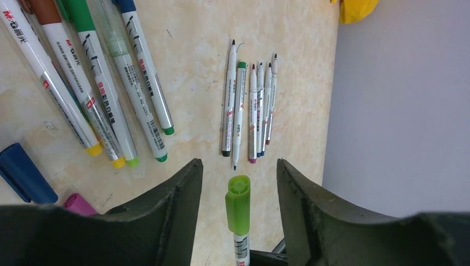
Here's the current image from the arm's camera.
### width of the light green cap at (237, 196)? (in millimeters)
The estimated width of the light green cap at (237, 196) is 13 mm.

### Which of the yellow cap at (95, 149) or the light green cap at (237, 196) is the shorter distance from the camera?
Between the yellow cap at (95, 149) and the light green cap at (237, 196), the one more in the foreground is the light green cap.

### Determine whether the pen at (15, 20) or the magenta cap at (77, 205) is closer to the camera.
Of the magenta cap at (77, 205) and the pen at (15, 20), the one nearer the lens is the pen.

